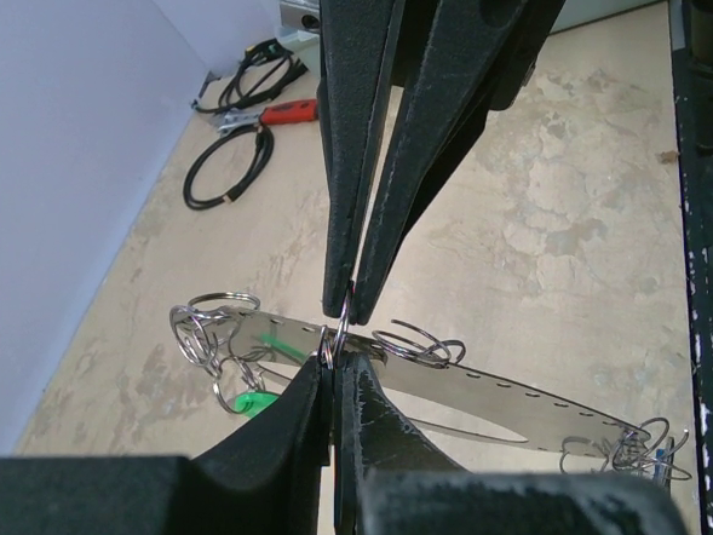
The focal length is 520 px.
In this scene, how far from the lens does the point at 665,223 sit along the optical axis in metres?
0.38

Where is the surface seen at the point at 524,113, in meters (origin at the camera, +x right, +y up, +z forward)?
(0.167, 0.153, 0.512)

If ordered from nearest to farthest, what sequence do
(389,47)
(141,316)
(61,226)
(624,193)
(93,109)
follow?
(389,47) → (624,193) → (141,316) → (61,226) → (93,109)

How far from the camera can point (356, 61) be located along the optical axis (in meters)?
0.11

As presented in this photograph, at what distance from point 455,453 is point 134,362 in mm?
405

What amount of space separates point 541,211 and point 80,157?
65.2 cm

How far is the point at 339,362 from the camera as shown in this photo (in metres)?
0.14

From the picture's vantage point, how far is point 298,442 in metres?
0.08

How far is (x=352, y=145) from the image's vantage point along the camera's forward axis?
0.11 meters

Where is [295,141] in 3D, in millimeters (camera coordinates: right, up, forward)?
(-79, 166, 689)

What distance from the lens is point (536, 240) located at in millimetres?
426

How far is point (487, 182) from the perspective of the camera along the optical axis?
487 millimetres

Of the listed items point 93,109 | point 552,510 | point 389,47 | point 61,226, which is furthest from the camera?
point 93,109

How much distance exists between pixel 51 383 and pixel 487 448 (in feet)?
1.88

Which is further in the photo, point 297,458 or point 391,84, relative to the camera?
point 391,84

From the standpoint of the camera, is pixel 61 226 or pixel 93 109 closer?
pixel 61 226

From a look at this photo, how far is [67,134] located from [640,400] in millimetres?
776

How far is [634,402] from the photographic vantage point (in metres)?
0.33

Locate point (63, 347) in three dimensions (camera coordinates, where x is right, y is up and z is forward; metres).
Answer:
(-0.404, -0.111, 0.720)

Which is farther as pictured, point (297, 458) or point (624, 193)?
point (624, 193)

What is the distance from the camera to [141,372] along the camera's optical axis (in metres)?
0.59

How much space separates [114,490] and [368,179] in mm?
93

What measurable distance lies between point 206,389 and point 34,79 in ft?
1.67
